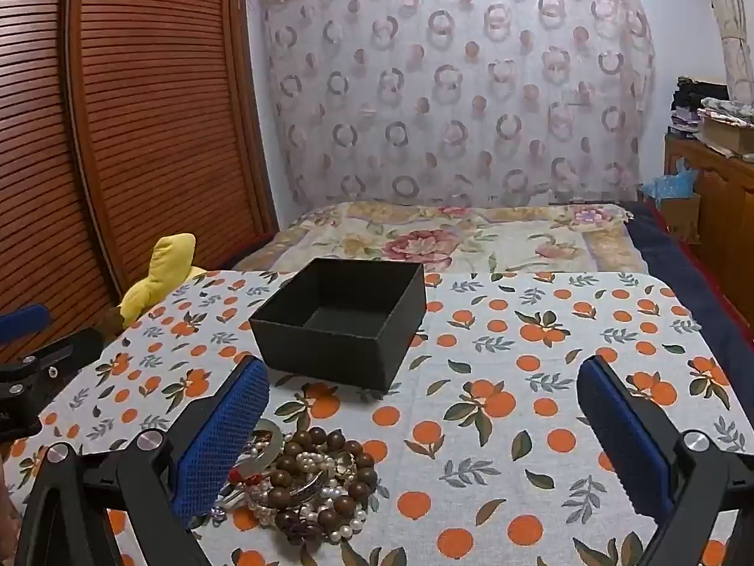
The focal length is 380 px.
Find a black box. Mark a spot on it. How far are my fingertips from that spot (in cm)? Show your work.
Where the fingertips would meet: pixel (426, 359), depth ≈ 12.9 cm
Black box: pixel (344, 321), depth ≈ 40.0 cm
Ahead = object depth - fingertip depth = 40.0 - 12.9 = 27.1 cm
Right of the fingertips ≈ -8.6 cm
Down from the fingertips ≈ 3.5 cm
Distance = √(ahead² + right² + down²) = √(27.1² + (-8.6)² + 3.5²) = 28.6 cm
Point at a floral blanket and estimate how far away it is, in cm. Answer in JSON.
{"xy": [580, 237], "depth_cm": 121.6}
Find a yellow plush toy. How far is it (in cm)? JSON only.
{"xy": [169, 268], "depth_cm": 63.0}
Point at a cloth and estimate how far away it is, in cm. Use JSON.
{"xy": [498, 502], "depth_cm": 19.7}
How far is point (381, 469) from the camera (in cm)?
23.0
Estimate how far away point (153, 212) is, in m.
0.88
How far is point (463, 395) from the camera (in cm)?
28.9
